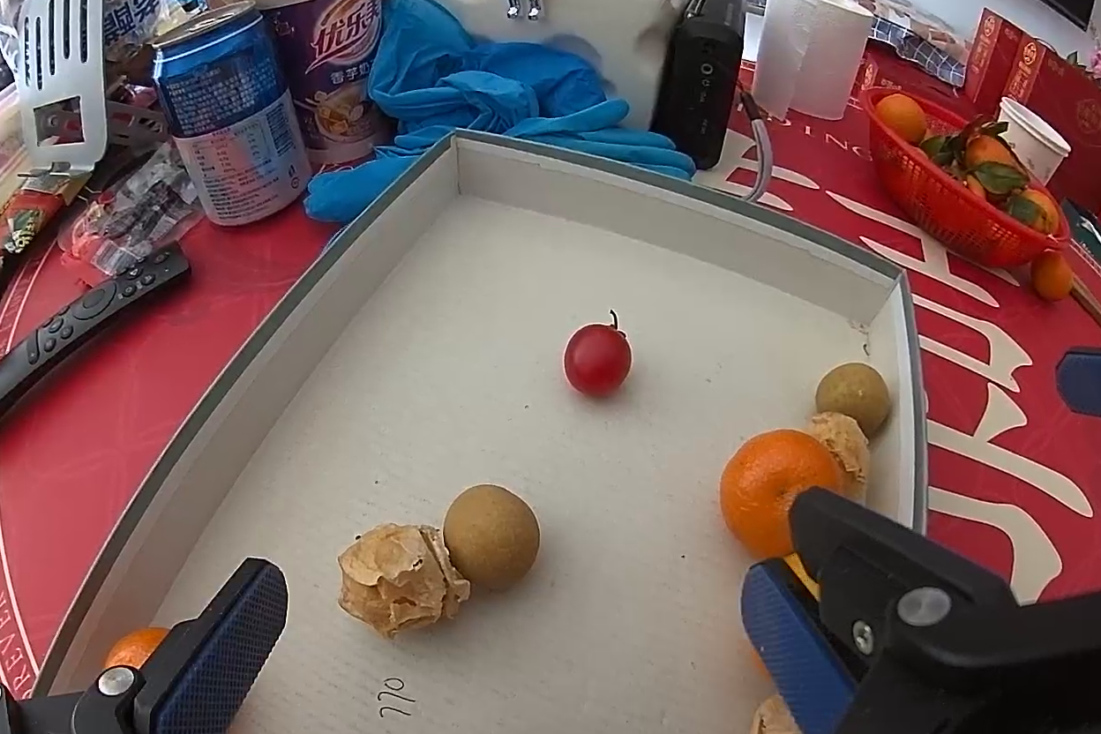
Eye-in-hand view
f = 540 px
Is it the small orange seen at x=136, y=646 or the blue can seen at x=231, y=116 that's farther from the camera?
The blue can
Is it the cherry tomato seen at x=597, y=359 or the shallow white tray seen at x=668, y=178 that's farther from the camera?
The shallow white tray
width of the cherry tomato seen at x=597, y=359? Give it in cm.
2.3 centimetres
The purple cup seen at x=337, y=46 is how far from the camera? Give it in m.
0.214 metres
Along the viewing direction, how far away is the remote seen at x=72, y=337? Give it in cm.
18.9 centimetres
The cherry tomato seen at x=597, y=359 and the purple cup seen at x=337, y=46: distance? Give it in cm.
20.5 centimetres
